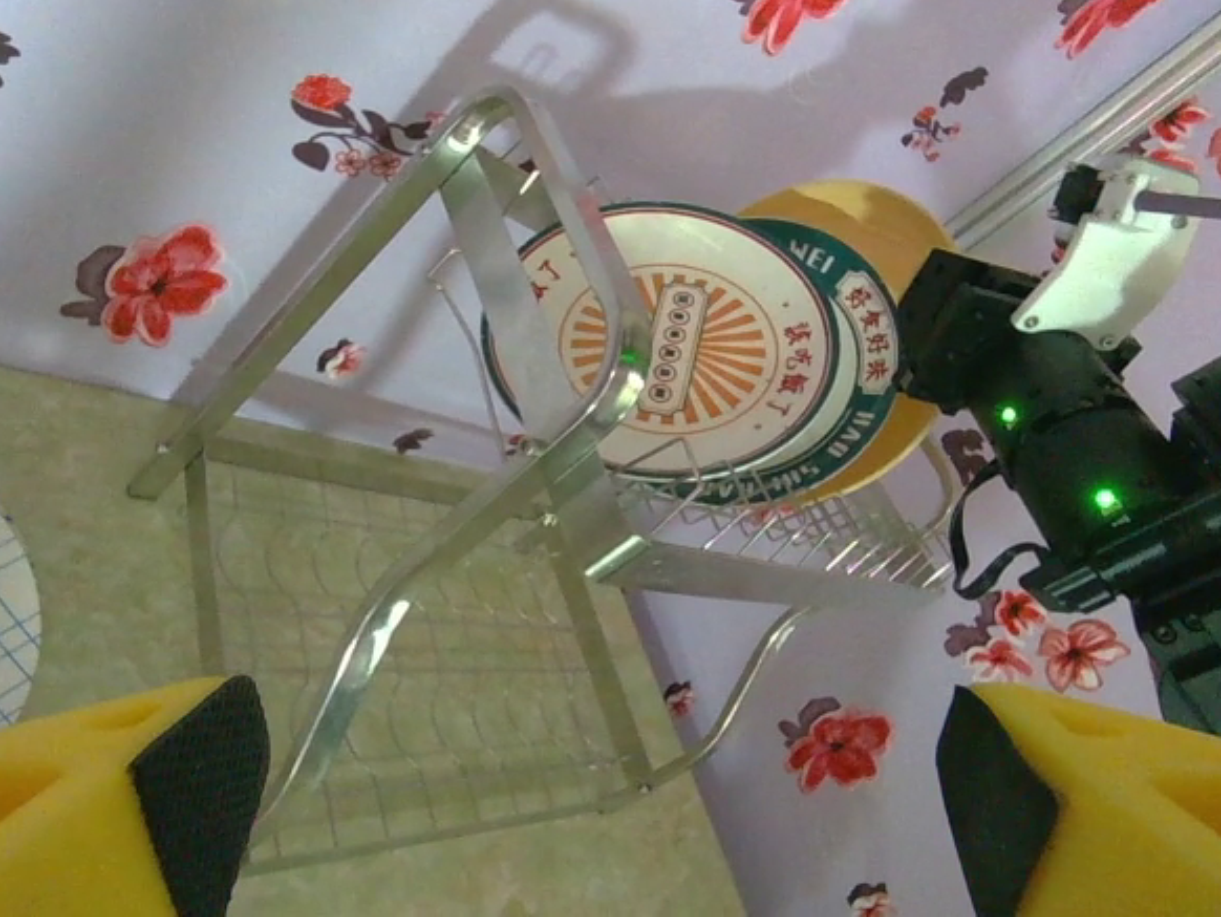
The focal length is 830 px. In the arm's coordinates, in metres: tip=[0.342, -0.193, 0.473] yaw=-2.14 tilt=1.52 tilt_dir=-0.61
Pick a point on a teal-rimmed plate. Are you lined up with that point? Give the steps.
Teal-rimmed plate: at (857, 382)
Going straight down, the gripper lands: below the image
Offset right in the image: about 0.203 m
Offset up in the image: about 0.322 m
Image right, in the arm's axes = (cos(yaw), sin(yaw)) = (cos(-2.14), sin(-2.14)) = (-0.539, -0.842)
Image up, in the arm's axes = (-sin(yaw), cos(yaw)) = (0.842, -0.539)
Move = offset right * image right + offset up * image up = 0.203 * (-0.539, -0.842) + 0.322 * (0.842, -0.539) = (0.162, -0.344) m
Target = tip + move = (0.342, -0.193) + (0.162, -0.344) = (0.504, -0.537) m
Length of the move = sqrt(0.162^2 + (-0.344)^2) = 0.380 m
Lined up (within 0.02 m)? 0.380 >= 0.02, so no
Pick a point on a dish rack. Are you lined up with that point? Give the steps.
Dish rack: at (590, 267)
Going straight down, the gripper lands: below the image
Offset right in the image: about 0.031 m
Offset up in the image: about 0.242 m
Image right, in the arm's axes = (cos(yaw), sin(yaw)) = (cos(-2.14), sin(-2.14)) = (-0.539, -0.842)
Image up, in the arm's axes = (-sin(yaw), cos(yaw)) = (0.842, -0.539)
Move = offset right * image right + offset up * image up = 0.031 * (-0.539, -0.842) + 0.242 * (0.842, -0.539) = (0.187, -0.157) m
Target = tip + move = (0.342, -0.193) + (0.187, -0.157) = (0.529, -0.350) m
Length of the move = sqrt(0.187^2 + (-0.157)^2) = 0.244 m
Lined up (within 0.02 m)? 0.244 >= 0.02, so no
